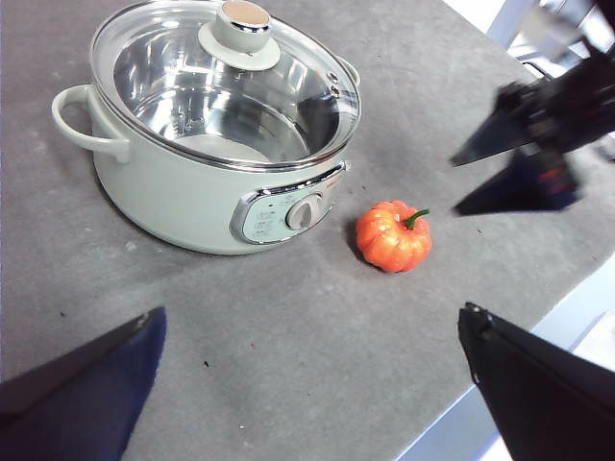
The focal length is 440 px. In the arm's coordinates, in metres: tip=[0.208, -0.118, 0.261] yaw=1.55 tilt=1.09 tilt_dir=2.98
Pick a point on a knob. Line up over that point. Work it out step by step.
Knob: pixel (304, 213)
Going straight down, the gripper lands: below the image
Error right in the image ≈ 0.038 m
Error up in the image ≈ 0.213 m
Image right, in the arm's axes = (cos(yaw), sin(yaw)) = (cos(1.55), sin(1.55)) = (0.021, 1.000)
Image up, in the arm's axes = (-sin(yaw), cos(yaw)) = (-1.000, 0.021)
Move = error right * image right + error up * image up = 0.038 * (0.021, 1.000) + 0.213 * (-1.000, 0.021) = (-0.212, 0.042) m
New position = tip + move = (0.208, -0.118) + (-0.212, 0.042) = (-0.004, -0.076) m
Distance to move = sqrt((-0.212)^2 + 0.042^2) = 0.216 m
Lined up to begin with (within 0.02 m)? 0.216 >= 0.02, so no
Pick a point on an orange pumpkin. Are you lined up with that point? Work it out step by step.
Orange pumpkin: pixel (394, 239)
Going straight down, the gripper lands: below the image
Error right in the image ≈ 0.144 m
Error up in the image ≈ 0.228 m
Image right, in the arm's axes = (cos(yaw), sin(yaw)) = (cos(1.55), sin(1.55)) = (0.021, 1.000)
Image up, in the arm's axes = (-sin(yaw), cos(yaw)) = (-1.000, 0.021)
Move = error right * image right + error up * image up = 0.144 * (0.021, 1.000) + 0.228 * (-1.000, 0.021) = (-0.225, 0.149) m
New position = tip + move = (0.208, -0.118) + (-0.225, 0.149) = (-0.017, 0.031) m
Distance to move = sqrt((-0.225)^2 + 0.149^2) = 0.270 m
Lined up (within 0.02 m)? 0.270 >= 0.02, so no
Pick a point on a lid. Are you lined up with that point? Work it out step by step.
Lid: pixel (242, 108)
Going straight down, the gripper lands: below the image
Error right in the image ≈ -0.035 m
Error up in the image ≈ 0.358 m
Image right, in the arm's axes = (cos(yaw), sin(yaw)) = (cos(1.55), sin(1.55)) = (0.021, 1.000)
Image up, in the arm's axes = (-sin(yaw), cos(yaw)) = (-1.000, 0.021)
Move = error right * image right + error up * image up = -0.035 * (0.021, 1.000) + 0.358 * (-1.000, 0.021) = (-0.359, -0.027) m
New position = tip + move = (0.208, -0.118) + (-0.359, -0.027) = (-0.151, -0.145) m
Distance to move = sqrt((-0.359)^2 + (-0.027)^2) = 0.360 m
Lined up (within 0.02 m)? 0.360 >= 0.02, so no
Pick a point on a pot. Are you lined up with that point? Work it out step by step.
Pot: pixel (225, 114)
Going straight down, the gripper lands: below the image
Error right in the image ≈ -0.052 m
Error up in the image ≈ 0.359 m
Image right, in the arm's axes = (cos(yaw), sin(yaw)) = (cos(1.55), sin(1.55)) = (0.021, 1.000)
Image up, in the arm's axes = (-sin(yaw), cos(yaw)) = (-1.000, 0.021)
Move = error right * image right + error up * image up = -0.052 * (0.021, 1.000) + 0.359 * (-1.000, 0.021) = (-0.360, -0.044) m
New position = tip + move = (0.208, -0.118) + (-0.360, -0.044) = (-0.152, -0.162) m
Distance to move = sqrt((-0.360)^2 + (-0.044)^2) = 0.363 m
Lined up (within 0.02 m)? 0.363 >= 0.02, so no
